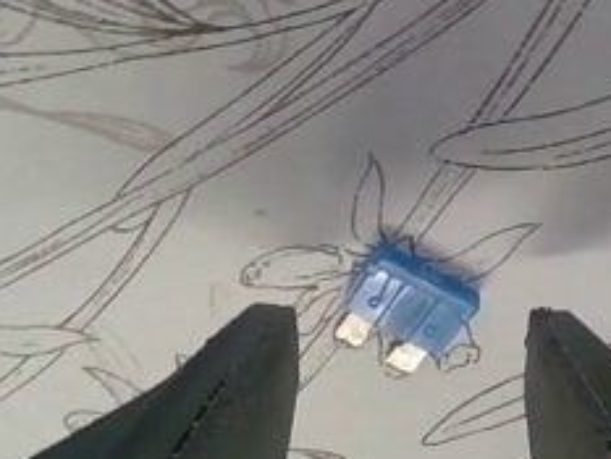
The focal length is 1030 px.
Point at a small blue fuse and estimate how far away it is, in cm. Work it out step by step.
Position in the image: (407, 300)
Edges: (352, 284), (457, 339)
Span in the image = √((457 - 352)² + (339 - 284)²) = 119 px
Real span ≈ 1.9 cm
Depth = focal length · real span / span in the image = 1030 · 1.9 / 119 = 16.4 cm
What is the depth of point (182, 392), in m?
0.106
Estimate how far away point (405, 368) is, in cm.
17.2
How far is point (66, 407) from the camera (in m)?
0.175
